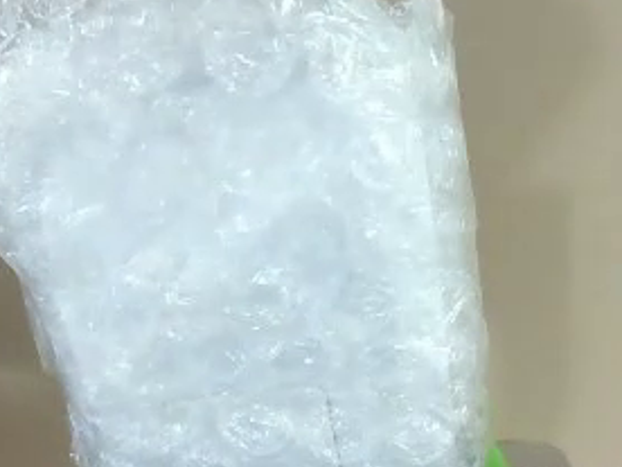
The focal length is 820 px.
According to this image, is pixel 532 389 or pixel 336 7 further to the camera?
pixel 532 389

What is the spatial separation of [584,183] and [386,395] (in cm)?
10.9

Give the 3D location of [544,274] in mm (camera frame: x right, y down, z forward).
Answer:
(57, 10, 195)

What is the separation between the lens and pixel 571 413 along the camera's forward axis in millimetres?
210

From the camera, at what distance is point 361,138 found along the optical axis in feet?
0.292

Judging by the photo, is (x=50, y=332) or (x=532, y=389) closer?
(x=50, y=332)

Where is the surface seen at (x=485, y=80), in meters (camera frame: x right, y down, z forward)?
(0.039, -0.034, 0.176)

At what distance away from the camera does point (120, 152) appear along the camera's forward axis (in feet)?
0.292

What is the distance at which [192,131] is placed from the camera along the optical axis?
0.088 m

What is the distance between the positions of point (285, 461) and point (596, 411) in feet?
0.455

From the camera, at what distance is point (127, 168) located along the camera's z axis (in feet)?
0.294

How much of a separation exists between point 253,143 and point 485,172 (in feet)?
0.348

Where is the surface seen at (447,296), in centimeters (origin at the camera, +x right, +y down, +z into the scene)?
(1.6, 0.8, 9.7)

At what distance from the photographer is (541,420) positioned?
21.0 centimetres

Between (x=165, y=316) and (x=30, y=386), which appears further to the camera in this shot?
(x=30, y=386)

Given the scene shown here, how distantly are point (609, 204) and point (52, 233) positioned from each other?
0.141 meters

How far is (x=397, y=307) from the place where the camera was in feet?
0.314

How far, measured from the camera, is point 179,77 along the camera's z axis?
8.7cm

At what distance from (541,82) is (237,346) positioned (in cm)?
11.2

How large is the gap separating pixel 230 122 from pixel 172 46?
0.010 m

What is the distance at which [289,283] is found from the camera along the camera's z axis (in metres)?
0.093
